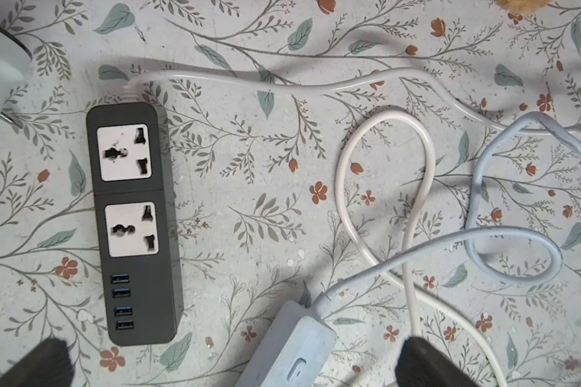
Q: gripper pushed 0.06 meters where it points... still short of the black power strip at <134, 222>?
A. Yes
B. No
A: A.
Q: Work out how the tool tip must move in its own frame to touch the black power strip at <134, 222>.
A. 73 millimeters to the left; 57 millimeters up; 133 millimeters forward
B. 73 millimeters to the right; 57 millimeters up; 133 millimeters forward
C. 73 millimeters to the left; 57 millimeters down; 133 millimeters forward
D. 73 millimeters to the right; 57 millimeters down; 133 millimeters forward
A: C.
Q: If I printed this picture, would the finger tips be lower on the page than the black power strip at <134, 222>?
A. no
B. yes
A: B.
